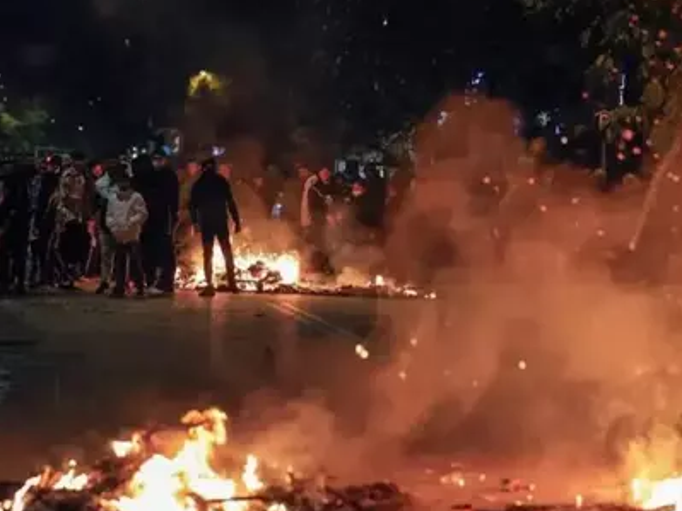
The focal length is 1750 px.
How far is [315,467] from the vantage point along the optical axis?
9345mm

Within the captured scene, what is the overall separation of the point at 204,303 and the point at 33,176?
2.97 m

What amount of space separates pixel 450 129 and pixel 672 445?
1902 centimetres

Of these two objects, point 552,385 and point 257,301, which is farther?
point 257,301

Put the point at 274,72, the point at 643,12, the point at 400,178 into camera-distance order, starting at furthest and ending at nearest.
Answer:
the point at 274,72
the point at 400,178
the point at 643,12

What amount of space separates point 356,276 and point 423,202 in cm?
143

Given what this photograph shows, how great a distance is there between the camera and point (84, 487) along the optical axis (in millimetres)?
8109

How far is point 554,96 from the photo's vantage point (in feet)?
96.5

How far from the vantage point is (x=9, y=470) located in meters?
9.50

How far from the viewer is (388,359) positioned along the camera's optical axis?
15.2 metres

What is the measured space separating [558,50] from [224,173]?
6.86 m

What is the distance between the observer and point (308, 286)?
968 inches

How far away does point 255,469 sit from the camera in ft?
28.2

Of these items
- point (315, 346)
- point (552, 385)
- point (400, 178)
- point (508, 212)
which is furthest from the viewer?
point (400, 178)

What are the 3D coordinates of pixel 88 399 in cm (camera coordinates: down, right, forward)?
(101, -178, 1238)

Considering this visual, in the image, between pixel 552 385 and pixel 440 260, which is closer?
pixel 552 385

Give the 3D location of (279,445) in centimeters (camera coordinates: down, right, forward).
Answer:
(109, -35, 1007)

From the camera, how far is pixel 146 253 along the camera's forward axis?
22.6 m

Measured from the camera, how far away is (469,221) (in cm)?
2105

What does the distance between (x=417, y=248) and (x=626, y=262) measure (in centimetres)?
477

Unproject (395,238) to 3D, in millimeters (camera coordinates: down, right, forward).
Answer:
(-253, 811, 25927)

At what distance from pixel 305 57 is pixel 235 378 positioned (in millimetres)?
24969

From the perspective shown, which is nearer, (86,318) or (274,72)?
(86,318)
